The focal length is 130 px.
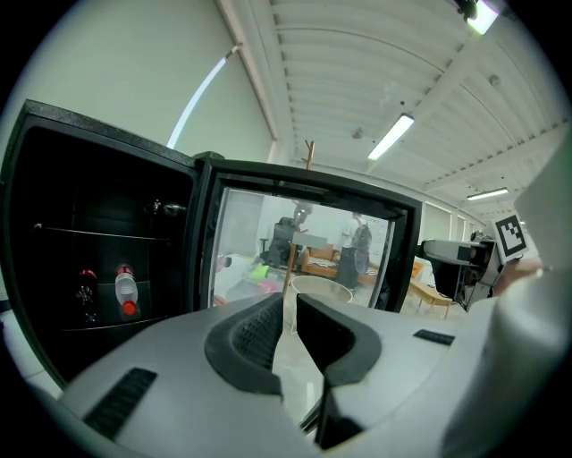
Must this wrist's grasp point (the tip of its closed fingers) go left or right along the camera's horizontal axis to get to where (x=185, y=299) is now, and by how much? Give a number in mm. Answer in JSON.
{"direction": "left", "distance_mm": 199}

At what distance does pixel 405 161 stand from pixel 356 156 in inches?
45.29

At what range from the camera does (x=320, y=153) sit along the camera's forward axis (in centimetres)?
311.4

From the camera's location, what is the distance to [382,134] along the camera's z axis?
1846mm

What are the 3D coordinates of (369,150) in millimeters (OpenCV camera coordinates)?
(1740, -1625, 2419)

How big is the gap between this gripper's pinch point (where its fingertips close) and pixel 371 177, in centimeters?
423.2

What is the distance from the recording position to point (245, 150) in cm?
155.4

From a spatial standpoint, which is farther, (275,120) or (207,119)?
(275,120)

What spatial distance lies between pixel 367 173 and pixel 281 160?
243.0 centimetres

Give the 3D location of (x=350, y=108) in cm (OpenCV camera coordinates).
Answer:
(95.3, -180.0, 156.1)

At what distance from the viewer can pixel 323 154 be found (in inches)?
122.27

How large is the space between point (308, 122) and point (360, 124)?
932mm

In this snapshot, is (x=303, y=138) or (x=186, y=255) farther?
(x=303, y=138)

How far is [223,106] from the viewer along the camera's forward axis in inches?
36.88

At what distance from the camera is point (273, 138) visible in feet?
7.577

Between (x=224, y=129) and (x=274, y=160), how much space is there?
138.9 centimetres

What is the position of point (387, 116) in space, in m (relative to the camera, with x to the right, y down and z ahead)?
(1.508, -1.673, 1.431)

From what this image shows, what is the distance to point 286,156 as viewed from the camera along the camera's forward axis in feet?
9.090

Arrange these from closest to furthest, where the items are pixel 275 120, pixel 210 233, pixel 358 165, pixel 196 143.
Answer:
pixel 210 233
pixel 196 143
pixel 275 120
pixel 358 165

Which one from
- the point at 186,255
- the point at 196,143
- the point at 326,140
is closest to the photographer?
the point at 186,255

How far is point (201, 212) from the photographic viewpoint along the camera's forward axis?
208 millimetres

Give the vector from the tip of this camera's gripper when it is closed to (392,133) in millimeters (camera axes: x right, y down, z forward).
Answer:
(1473, -1370, 1292)

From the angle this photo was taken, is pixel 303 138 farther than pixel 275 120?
Yes

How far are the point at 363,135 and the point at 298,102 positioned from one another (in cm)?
116.3

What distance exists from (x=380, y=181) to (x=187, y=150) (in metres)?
4.276

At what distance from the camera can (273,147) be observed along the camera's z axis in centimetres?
237.5

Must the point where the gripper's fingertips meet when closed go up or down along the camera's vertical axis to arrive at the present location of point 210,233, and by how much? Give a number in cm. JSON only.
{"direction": "up", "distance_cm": 4.1}
